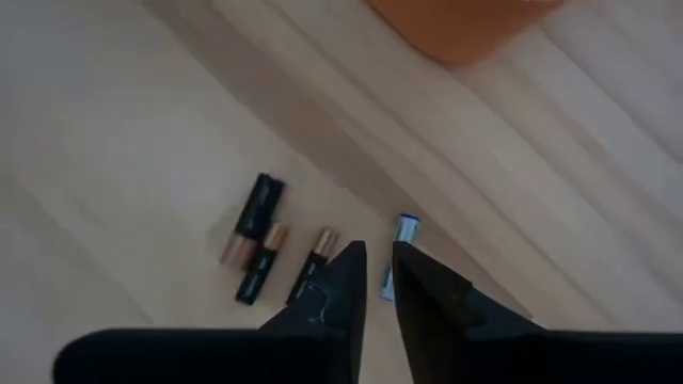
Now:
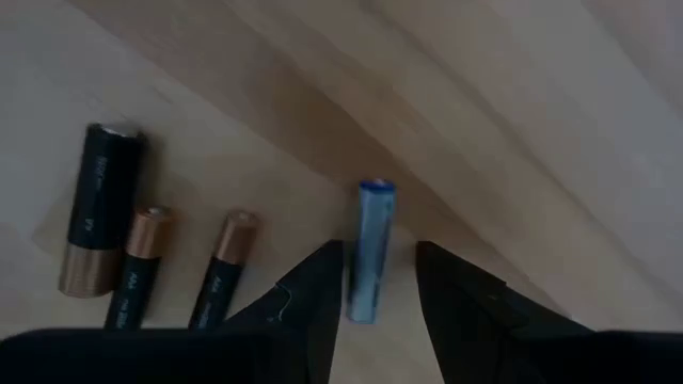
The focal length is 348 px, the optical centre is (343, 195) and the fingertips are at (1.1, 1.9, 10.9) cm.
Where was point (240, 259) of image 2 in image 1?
[327, 254]
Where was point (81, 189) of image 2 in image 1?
[250, 202]
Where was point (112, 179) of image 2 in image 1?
[268, 200]
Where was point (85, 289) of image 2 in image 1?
[237, 263]
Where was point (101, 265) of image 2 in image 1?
[249, 250]
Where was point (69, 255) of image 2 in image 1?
[233, 241]
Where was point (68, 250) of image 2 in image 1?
[233, 238]
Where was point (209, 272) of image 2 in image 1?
[308, 261]
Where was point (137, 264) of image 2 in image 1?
[267, 252]
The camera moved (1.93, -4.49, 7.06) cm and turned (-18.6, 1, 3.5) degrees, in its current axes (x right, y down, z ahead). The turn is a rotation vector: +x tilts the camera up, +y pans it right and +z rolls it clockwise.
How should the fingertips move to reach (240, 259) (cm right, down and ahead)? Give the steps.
In image 1: (327, 254)
Lens distortion: small
With the camera's turn undone = (327, 254) rotated by (18.6, -1, -3.5) degrees = (321, 141)
Shift in y = 141 − 259 = -118 px
Pixels from centre = 141 − 195 = -54 px
Depth = (focal length × move down − pixels from centre × move ahead) / shift = (348 × (-4.49) − (-54) × 7.06) / (-118) = (-1562.52 − (-381.24)) / (-118) = -1181.28 / (-118) = 10.0 cm
Right of the camera = (x − centre x) × depth / focal length = (240 − 343) × 10.0 / 348 = -3.0 cm
Down from the camera = (y − centre y) × depth / focal length = (259 − 195) × 10.0 / 348 = 1.8 cm
Offset = (right, down, depth) − fingertips = (-3.0, 1.8, 10.0) − (1.1, 1.9, 10.9) = (-4.1, -0.1, -0.9) cm
Between the fingers? maybe
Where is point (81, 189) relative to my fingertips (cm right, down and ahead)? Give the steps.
In image 1: (250, 202)
Lens distortion: small
With the camera's turn undone = (250, 202) rotated by (18.6, -1, -3.5) degrees = (236, 92)
Shift in x = 236 − 81 = 155 px
Pixels from centre = 236 − 343 = -107 px
Depth = (focal length × move right − pixels from centre × move ahead) / shift = (348 × 1.93 − (-107) × 7.06) / 155 = (671.64 − (-755.42)) / 155 = 1427.06 / 155 = 9.2 cm
Right of the camera ≈ -7.1 cm
Down from the camera ≈ -0.2 cm
Offset = (right, down, depth) − fingertips = (-7.1, -0.2, 9.2) − (1.1, 1.9, 10.9) = (-8.2, -2.1, -1.7) cm
Between the fingers? no
